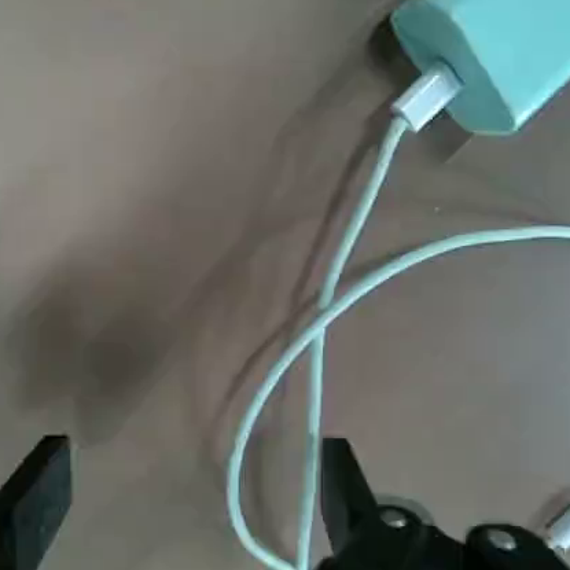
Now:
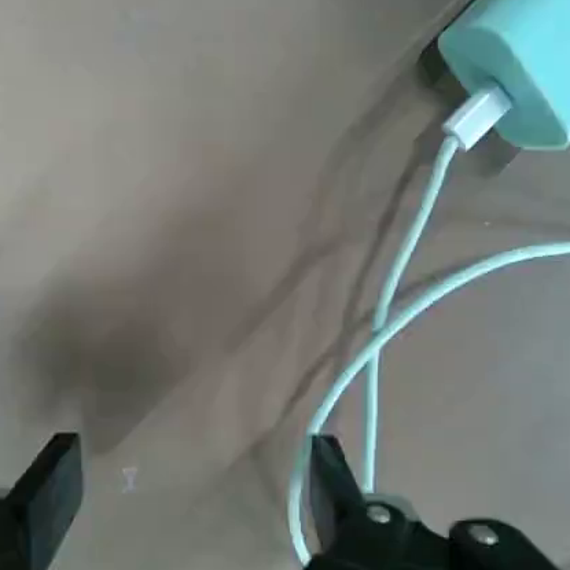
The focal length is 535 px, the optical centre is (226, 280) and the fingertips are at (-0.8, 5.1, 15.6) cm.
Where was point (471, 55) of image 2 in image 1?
[422, 34]
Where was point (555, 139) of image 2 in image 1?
[503, 124]
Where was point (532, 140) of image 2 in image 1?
[480, 124]
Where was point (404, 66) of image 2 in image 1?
[356, 44]
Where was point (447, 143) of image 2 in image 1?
[395, 124]
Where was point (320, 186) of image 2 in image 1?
[268, 163]
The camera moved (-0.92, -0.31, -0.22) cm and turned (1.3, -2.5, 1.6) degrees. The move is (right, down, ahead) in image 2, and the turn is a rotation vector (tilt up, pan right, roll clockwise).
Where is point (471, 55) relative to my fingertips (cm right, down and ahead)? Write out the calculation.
Same point in image 1: (422, 34)
Lens distortion: small
With the camera's turn undone = (422, 34) rotated by (-1.3, 2.5, -1.6) degrees = (440, 39)
Disparity in x = 440 - 471 = -31 px
Pixels from centre = 440 - 226 = 214 px
Depth = (focal length × move right - pixels from centre × move ahead) / disparity = (535 × (-0.92) - 214 × (-0.22)) / (-31) = (-492.2 - (-47.08)) / (-31) = -445.12 / (-31) = 14.4 cm
Right of the camera = (x - centre x) × depth / focal length = (471 - 226) × 14.4 / 535 = 6.6 cm
Down from the camera = (y - centre y) × depth / focal length = (55 - 280) × 14.4 / 535 = -6.1 cm
Offset = (right, down, depth) - fingertips = (6.6, -6.1, 14.4) - (-0.8, 5.1, 15.6) = (7.4, -11.2, -1.2) cm
Between the fingers? no
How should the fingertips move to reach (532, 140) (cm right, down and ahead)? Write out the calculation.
Same point in image 1: (480, 124)
Lens distortion: small
With the camera's turn undone = (480, 124) rotated by (-1.3, 2.5, -1.6) degrees = (503, 126)
Disparity in x = 503 - 532 = -29 px
Pixels from centre = 503 - 226 = 277 px
Depth = (focal length × move right - pixels from centre × move ahead) / disparity = (535 × (-0.92) - 277 × (-0.22)) / (-29) = (-492.2 - (-60.94)) / (-29) = -431.26 / (-29) = 14.9 cm
Right of the camera = (x - centre x) × depth / focal length = (532 - 226) × 14.9 / 535 = 8.5 cm
Down from the camera = (y - centre y) × depth / focal length = (140 - 280) × 14.9 / 535 = -3.9 cm
Offset = (right, down, depth) - fingertips = (8.5, -3.9, 14.9) - (-0.8, 5.1, 15.6) = (9.3, -9.0, -0.7) cm
Between the fingers? no
